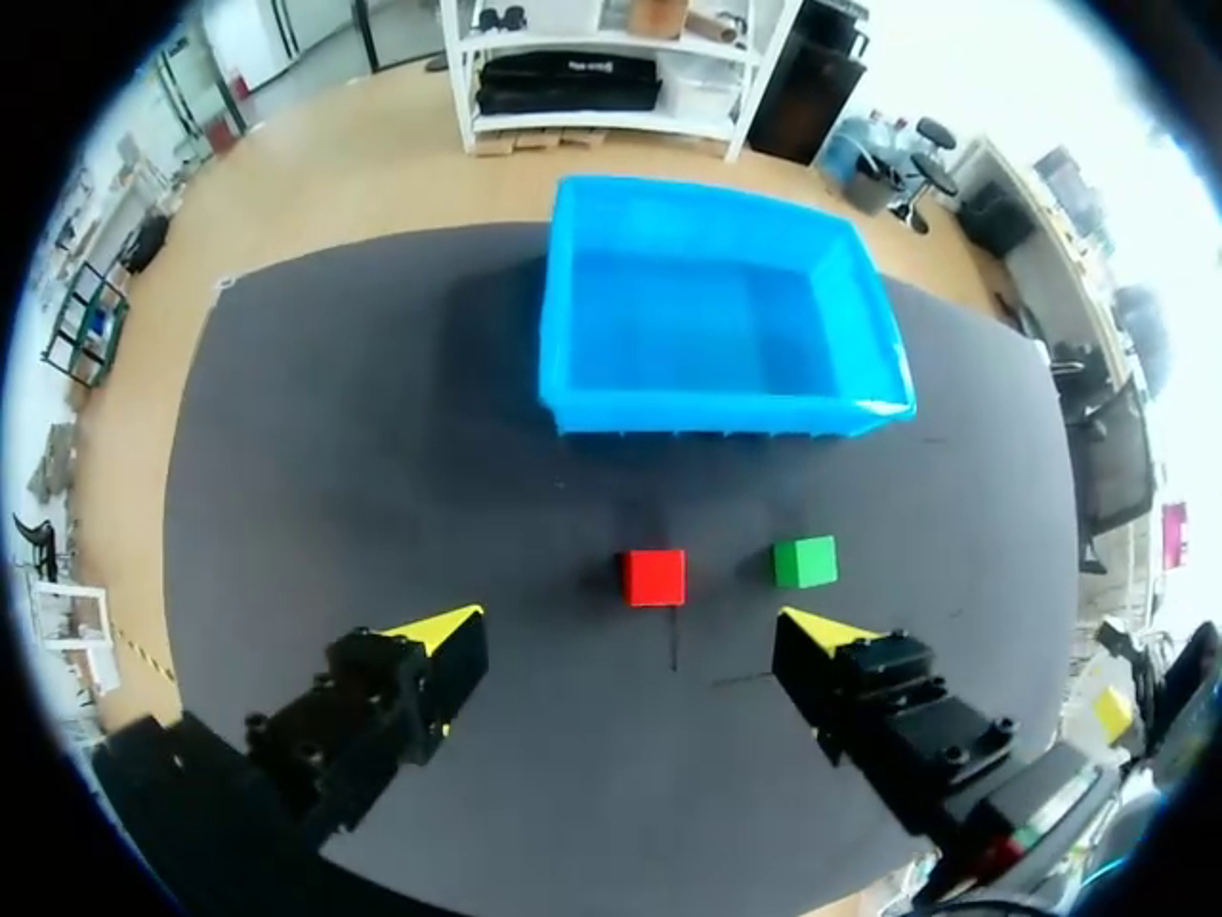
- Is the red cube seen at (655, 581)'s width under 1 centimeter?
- No
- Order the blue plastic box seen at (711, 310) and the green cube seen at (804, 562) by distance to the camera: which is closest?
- The green cube
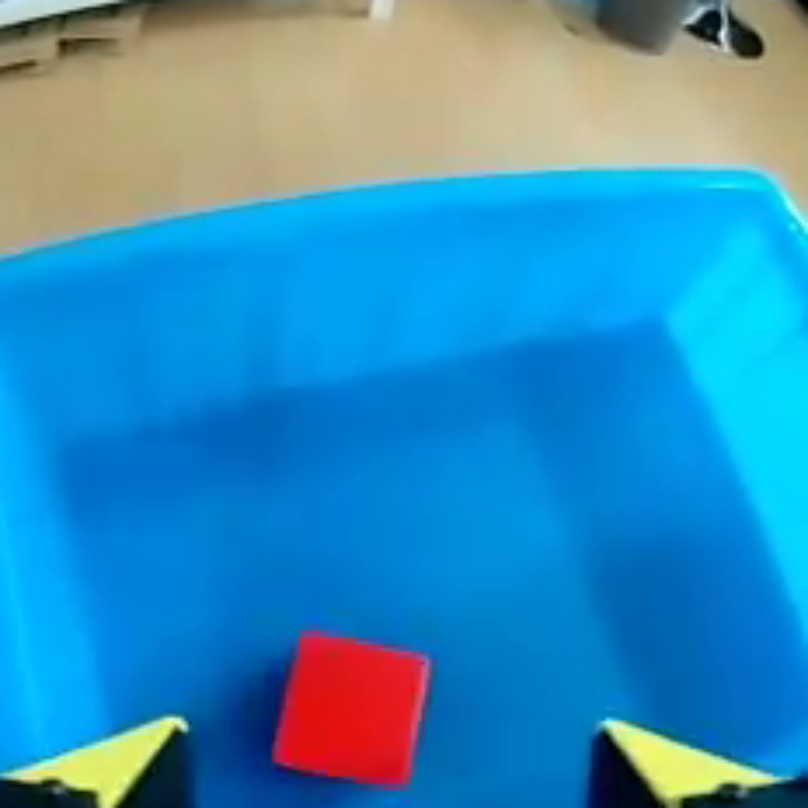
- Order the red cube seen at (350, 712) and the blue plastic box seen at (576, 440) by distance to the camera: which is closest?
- The red cube
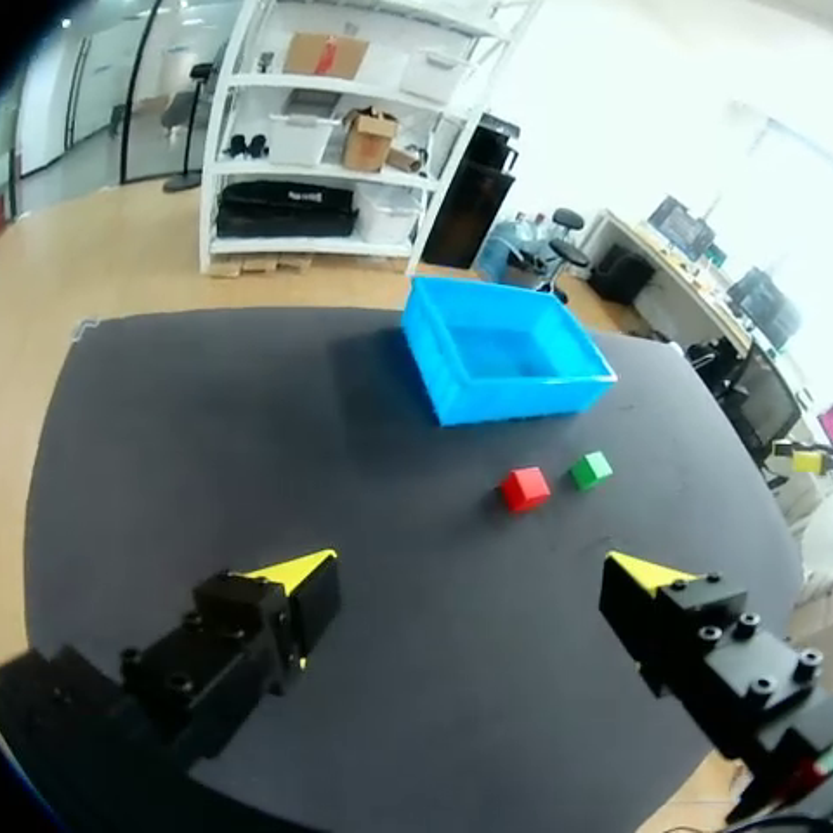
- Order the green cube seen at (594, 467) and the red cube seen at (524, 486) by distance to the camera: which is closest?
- The red cube
